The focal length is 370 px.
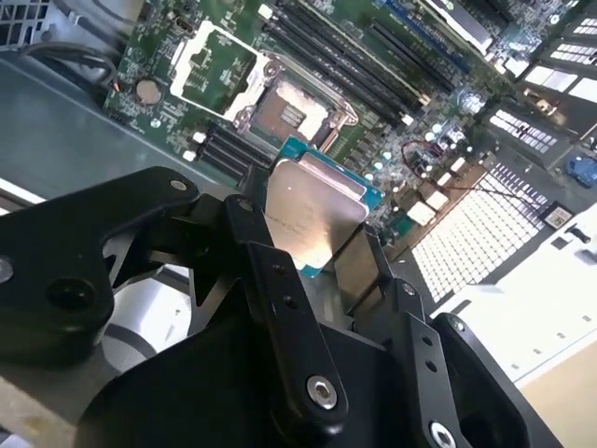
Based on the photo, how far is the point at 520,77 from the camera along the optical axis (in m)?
0.310

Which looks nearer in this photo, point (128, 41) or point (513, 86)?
point (513, 86)

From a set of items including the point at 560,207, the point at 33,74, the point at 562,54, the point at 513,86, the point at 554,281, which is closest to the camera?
the point at 560,207

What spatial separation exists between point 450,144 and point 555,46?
0.347 ft

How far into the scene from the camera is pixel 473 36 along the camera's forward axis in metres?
0.234

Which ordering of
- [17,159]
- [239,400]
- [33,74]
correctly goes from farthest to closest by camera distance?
1. [17,159]
2. [33,74]
3. [239,400]

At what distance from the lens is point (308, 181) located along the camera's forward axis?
0.454 feet

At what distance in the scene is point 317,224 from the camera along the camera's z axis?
149 mm

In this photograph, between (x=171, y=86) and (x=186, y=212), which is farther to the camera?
(x=171, y=86)

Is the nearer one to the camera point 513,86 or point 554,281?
point 513,86

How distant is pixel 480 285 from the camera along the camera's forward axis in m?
0.250

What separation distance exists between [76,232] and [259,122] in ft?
0.893

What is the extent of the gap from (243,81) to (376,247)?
22.9cm

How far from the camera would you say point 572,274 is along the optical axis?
1.503 feet

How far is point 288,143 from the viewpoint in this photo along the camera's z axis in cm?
13.5

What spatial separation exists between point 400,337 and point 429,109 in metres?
0.283

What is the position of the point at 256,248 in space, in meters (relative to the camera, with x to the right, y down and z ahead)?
(-0.010, 0.006, 0.089)

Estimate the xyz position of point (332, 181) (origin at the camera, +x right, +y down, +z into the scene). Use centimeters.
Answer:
(1.3, -1.6, 14.0)

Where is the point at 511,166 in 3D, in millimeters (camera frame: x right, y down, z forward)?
(173, -46, 297)

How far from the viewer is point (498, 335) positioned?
0.514 meters

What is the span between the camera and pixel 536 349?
53.3 centimetres

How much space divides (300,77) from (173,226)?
0.248 meters

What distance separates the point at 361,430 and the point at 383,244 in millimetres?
322
